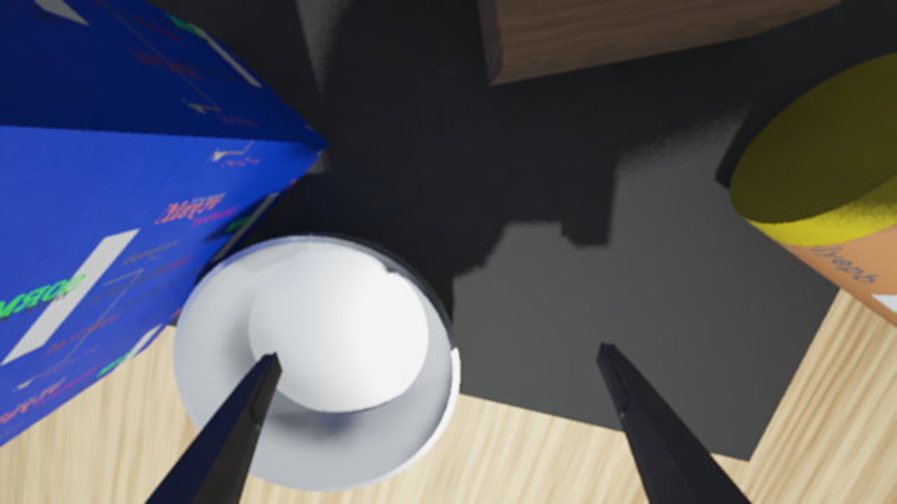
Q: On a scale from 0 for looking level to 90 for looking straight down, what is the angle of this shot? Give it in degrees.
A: 76
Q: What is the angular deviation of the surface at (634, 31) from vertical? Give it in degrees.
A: 90
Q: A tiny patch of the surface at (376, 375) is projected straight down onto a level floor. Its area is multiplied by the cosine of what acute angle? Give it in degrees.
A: 0
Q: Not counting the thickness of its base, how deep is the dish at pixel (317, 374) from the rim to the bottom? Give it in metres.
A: 0.03
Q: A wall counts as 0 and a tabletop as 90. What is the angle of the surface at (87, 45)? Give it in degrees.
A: 0
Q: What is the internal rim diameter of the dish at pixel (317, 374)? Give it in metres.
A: 0.11
